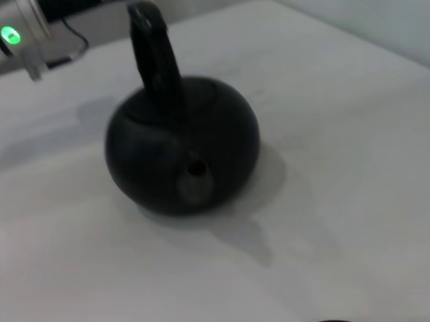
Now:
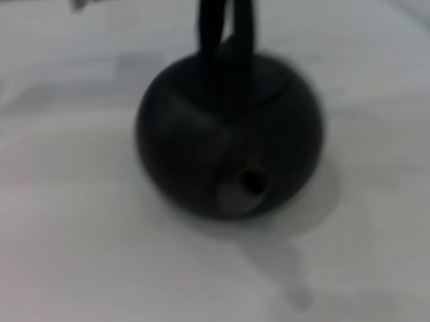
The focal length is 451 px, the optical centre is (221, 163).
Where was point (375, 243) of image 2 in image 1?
[318, 204]
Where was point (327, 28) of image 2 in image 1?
[259, 41]
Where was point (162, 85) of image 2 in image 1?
[119, 116]
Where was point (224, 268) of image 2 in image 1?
[201, 251]
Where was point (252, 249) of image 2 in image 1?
[221, 231]
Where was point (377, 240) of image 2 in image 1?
[319, 202]
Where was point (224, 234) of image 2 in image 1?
[197, 225]
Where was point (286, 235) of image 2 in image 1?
[247, 215]
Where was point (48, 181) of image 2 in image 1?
[43, 219]
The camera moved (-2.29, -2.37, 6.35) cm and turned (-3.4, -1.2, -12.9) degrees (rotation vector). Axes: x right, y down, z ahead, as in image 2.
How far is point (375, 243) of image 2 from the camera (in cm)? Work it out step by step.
Match in image 1: (318, 204)
Lens distortion: small
With the camera's turn undone = (318, 204) rotated by (3.4, 1.2, 12.9) degrees = (319, 199)
Shift in x = 319 - 375 = -56 px
Pixels from centre = 319 - 221 = 98 px
Depth = (focal length * move right - pixels from centre * move ahead) / shift = (451 * (-2.29) - 98 * 6.35) / (-56) = (-1032.79 - 622.3) / (-56) = -1655.09 / (-56) = 29.6 cm
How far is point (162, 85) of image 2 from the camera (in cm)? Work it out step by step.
Match in image 1: (119, 116)
Lens distortion: small
With the camera's turn undone = (119, 116) rotated by (3.4, 1.2, 12.9) degrees = (144, 69)
Shift in x = 144 - 162 = -18 px
Pixels from centre = 144 - 221 = -77 px
Depth = (focal length * move right - pixels from centre * move ahead) / shift = (451 * (-2.29) - (-77) * 6.35) / (-18) = (-1032.79 - (-488.95)) / (-18) = -543.84 / (-18) = 30.2 cm
